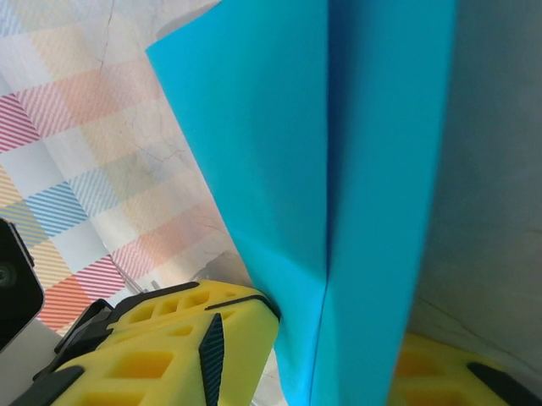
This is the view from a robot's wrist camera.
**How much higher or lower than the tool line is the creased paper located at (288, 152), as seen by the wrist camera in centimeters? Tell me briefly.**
Just 5.0 centimeters up.

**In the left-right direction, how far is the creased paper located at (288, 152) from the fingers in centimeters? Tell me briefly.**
0.3 centimeters to the right.

